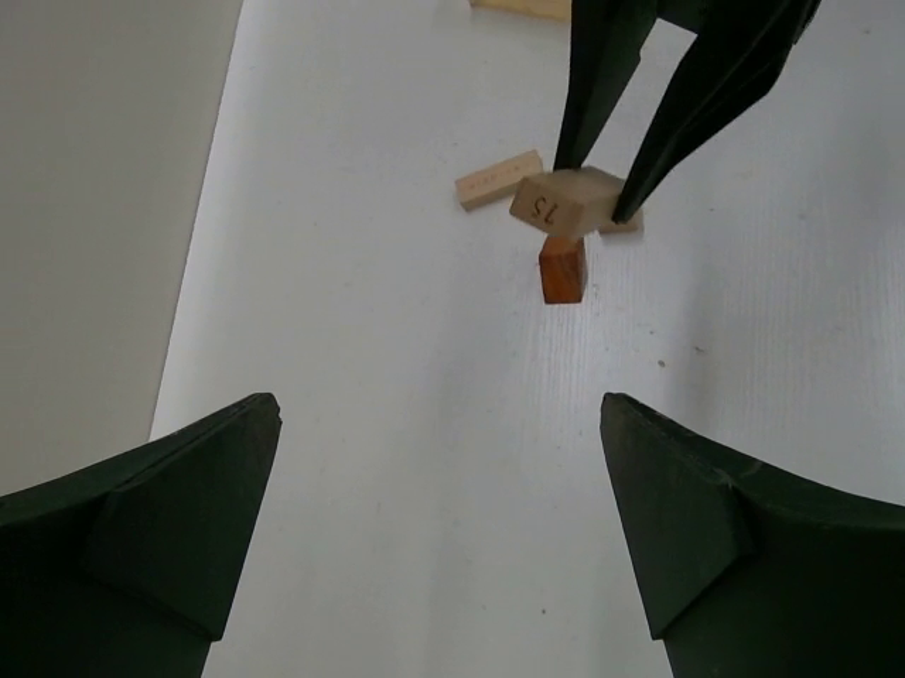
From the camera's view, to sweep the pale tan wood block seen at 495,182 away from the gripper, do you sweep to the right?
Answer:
yes
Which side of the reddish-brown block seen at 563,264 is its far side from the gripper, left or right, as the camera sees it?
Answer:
right
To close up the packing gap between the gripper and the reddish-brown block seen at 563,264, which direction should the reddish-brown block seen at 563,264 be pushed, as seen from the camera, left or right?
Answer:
left
